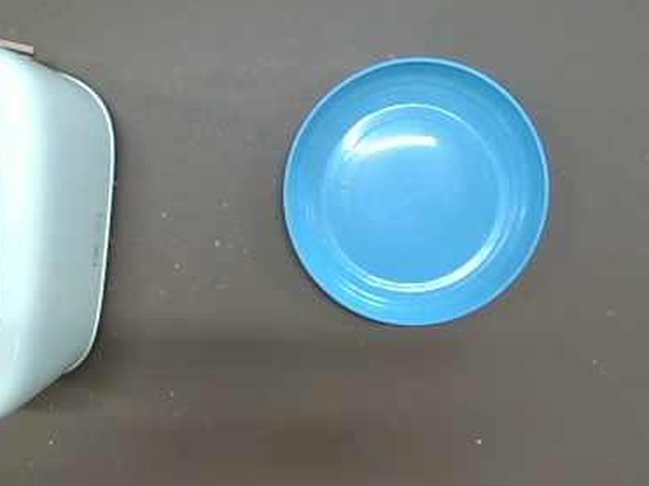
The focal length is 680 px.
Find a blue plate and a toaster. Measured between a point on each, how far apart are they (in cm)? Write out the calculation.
Blue plate: at (415, 172), depth ≈ 52.0 cm
Toaster: at (2, 140), depth ≈ 36.1 cm
Offset across the image ≈ 25.0 cm
Depth offset = 52.0 − 36.1 = 15.9 cm
Straight-line distance = √(offset across the image² + depth offset²) = √(25.0² + 15.9²) = 29.6 cm
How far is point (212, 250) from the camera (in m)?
0.53
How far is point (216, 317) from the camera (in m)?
0.54
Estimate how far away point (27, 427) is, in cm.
55.3
